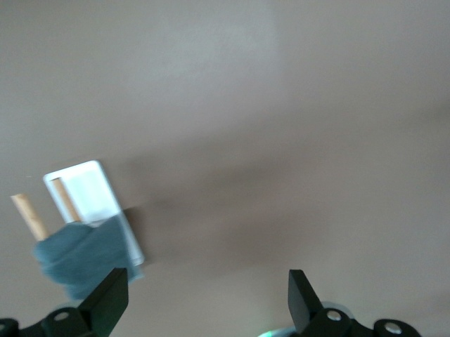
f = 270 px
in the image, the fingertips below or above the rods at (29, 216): Below.
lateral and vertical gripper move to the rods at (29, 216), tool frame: 292 mm left and 29 mm down.
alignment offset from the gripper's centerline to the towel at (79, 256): 241 mm left and 108 mm down.
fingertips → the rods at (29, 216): 384 mm.
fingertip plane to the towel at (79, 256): 285 mm.
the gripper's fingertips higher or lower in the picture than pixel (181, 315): Higher.
